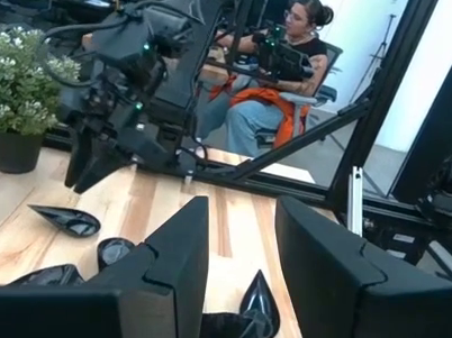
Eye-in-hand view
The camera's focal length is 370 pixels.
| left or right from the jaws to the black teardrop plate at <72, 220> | left |
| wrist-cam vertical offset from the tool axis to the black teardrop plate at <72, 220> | down 20 cm |
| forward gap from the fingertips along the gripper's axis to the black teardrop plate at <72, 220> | 34 cm |
